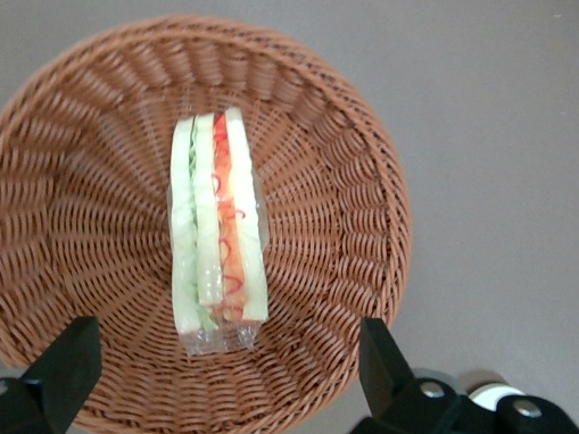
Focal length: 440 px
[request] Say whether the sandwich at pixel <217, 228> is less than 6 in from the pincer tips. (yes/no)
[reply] yes
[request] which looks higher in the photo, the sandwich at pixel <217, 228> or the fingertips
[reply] the sandwich at pixel <217, 228>
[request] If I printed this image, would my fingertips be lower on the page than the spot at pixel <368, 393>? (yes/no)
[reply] no
